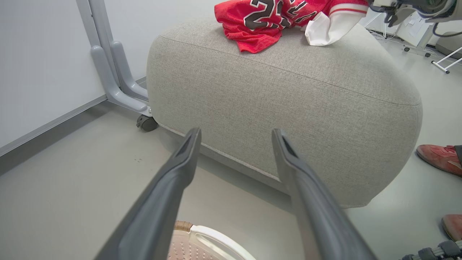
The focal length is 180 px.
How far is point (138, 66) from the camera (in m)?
0.680
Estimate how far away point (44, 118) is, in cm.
45.0
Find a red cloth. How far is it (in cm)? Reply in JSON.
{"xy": [254, 19], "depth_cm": 29.7}
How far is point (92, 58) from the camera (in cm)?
51.7
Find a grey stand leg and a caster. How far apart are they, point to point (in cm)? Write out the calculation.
Grey stand leg: pixel (132, 89), depth ≈ 63.4 cm
Caster: pixel (146, 123), depth ≈ 57.0 cm
Difference across the image ≈ 14.8 cm
Depth difference = 63.4 - 57.0 = 6.4 cm
Total distance = √(difference across the image² + depth difference²) = √(14.8² + 6.4²) = 16.1 cm
